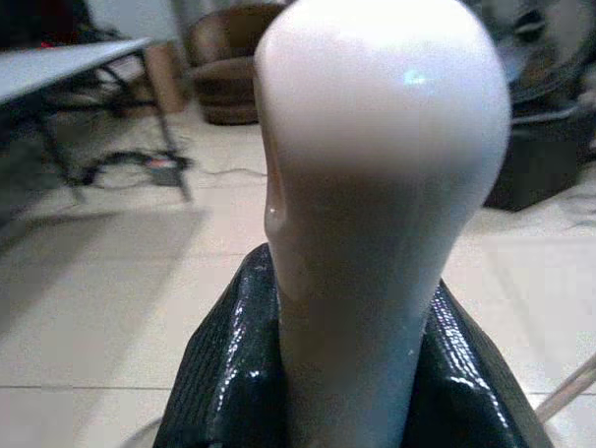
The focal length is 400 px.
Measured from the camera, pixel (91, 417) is 87.5 centimetres away.
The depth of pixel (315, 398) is 5.9 centimetres.
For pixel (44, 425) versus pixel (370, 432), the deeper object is pixel (44, 425).
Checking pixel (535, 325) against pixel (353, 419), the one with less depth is pixel (353, 419).
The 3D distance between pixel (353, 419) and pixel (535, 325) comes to 104.4 centimetres.
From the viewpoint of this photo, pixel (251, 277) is 6.8 centimetres away.
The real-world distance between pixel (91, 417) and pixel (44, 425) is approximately 10.3 centimetres.
